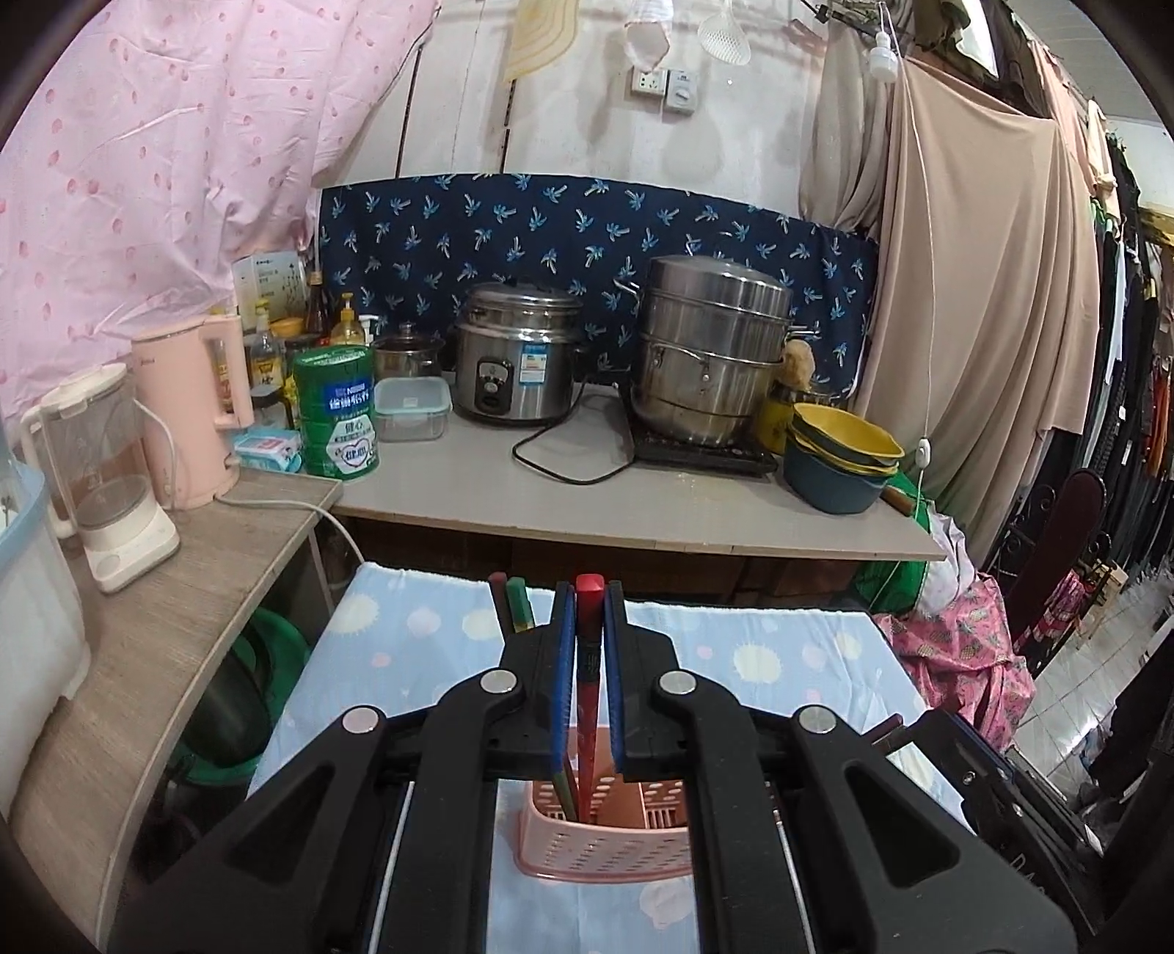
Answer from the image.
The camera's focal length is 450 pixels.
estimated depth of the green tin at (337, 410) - 560mm.
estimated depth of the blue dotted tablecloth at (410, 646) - 399mm.
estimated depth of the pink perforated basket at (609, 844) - 182mm.
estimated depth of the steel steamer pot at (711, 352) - 706mm.
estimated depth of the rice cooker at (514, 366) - 791mm.
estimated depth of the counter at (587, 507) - 654mm.
